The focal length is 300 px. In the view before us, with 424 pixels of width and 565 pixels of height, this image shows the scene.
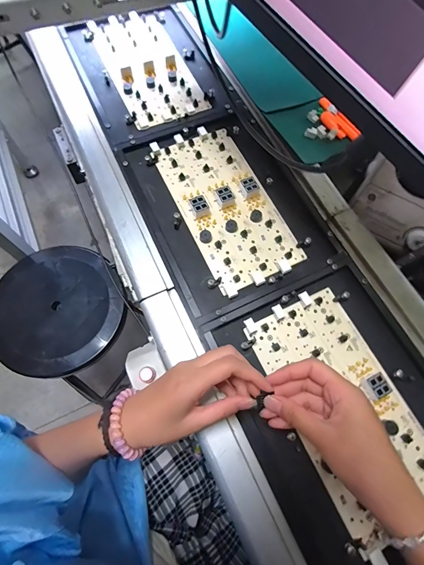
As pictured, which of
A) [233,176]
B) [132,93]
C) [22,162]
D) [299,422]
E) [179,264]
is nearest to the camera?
[299,422]

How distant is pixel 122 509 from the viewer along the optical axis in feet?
1.423

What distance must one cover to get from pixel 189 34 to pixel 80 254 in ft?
1.726

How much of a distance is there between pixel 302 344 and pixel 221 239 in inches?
6.98

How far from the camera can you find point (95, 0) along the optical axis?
0.383 metres

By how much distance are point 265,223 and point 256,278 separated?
8.8 centimetres

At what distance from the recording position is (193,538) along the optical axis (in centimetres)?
46.1

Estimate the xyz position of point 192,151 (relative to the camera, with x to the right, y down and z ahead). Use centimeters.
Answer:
(-3.0, -20.7, 46.8)

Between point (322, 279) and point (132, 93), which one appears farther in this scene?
point (132, 93)

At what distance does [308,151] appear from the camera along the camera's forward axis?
0.477m

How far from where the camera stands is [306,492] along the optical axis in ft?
1.041

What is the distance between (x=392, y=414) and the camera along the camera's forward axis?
0.344m

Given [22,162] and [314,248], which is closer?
[314,248]

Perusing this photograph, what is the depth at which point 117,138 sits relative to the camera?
1.511 ft

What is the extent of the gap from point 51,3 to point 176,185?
26.4cm

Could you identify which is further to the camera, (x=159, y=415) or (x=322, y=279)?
(x=322, y=279)

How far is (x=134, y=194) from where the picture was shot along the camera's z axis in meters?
0.428

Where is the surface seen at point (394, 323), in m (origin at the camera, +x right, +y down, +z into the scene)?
(0.231, 0.052, 0.374)

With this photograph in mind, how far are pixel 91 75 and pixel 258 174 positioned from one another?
1.112 ft

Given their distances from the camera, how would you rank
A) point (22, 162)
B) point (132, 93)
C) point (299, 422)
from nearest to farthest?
point (299, 422) < point (132, 93) < point (22, 162)

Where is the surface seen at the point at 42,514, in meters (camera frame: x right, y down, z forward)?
(-0.162, 0.221, 0.283)

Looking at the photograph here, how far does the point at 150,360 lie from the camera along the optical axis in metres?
0.349

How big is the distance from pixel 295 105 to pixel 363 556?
61.3cm
